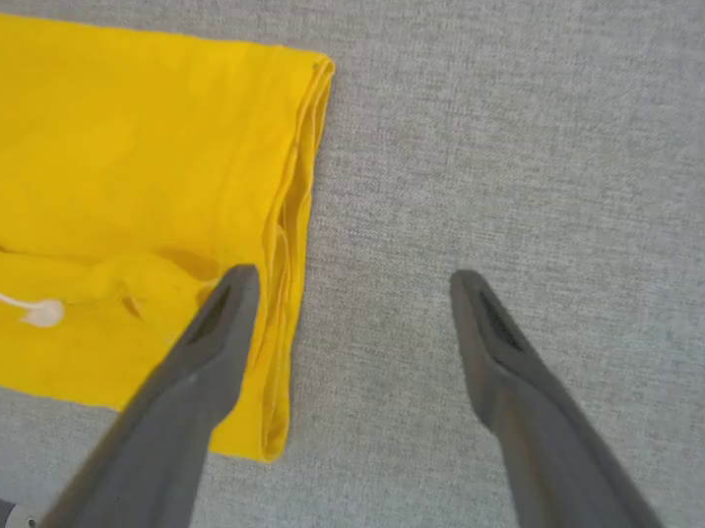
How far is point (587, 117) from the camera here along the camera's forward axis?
0.430 ft

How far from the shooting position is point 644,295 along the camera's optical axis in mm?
135

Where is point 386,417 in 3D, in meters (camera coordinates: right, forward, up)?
(0.010, 0.146, -0.045)

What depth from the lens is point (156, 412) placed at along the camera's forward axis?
0.069 metres

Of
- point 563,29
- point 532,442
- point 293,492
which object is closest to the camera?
point 532,442

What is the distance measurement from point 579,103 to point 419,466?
112 mm

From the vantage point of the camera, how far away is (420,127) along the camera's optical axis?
0.446 feet

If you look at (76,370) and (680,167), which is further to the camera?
(76,370)

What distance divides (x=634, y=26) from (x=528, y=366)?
0.105 meters

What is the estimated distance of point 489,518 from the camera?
0.146m

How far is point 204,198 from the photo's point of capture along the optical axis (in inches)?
5.43

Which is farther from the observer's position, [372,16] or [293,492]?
[293,492]

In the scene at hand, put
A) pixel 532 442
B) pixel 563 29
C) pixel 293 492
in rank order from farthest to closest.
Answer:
1. pixel 293 492
2. pixel 563 29
3. pixel 532 442

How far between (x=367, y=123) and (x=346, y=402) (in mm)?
83

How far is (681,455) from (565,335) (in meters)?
0.047

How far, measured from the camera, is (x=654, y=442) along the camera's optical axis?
0.140 m

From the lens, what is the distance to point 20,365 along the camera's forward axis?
0.165 meters

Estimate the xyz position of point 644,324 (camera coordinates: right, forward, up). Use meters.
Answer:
(0.080, 0.136, -0.017)

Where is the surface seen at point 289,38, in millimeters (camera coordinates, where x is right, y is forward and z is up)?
(-18, 138, 66)

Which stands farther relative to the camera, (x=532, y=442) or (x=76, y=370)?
(x=76, y=370)

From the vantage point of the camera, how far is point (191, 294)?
134 mm

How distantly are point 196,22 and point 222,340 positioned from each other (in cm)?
10.7

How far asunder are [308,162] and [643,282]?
0.097 metres
